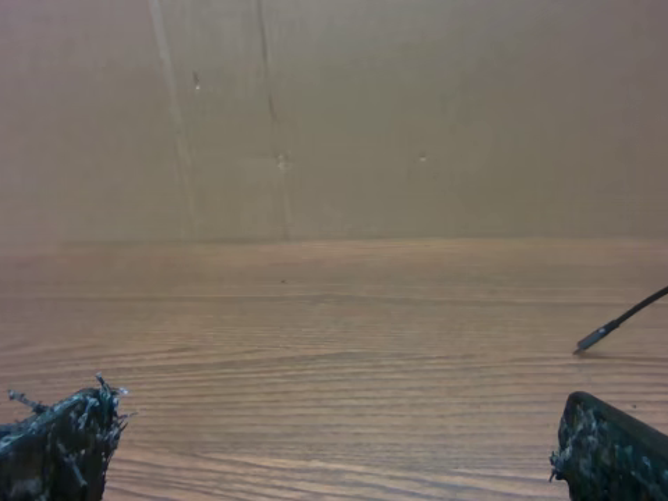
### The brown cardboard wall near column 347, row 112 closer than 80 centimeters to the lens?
yes

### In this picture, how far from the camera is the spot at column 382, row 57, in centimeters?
around 54.6 centimeters

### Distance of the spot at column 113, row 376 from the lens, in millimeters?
around 414 millimeters

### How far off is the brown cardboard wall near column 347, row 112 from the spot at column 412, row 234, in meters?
around 0.188 meters

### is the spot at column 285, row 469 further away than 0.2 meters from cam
yes

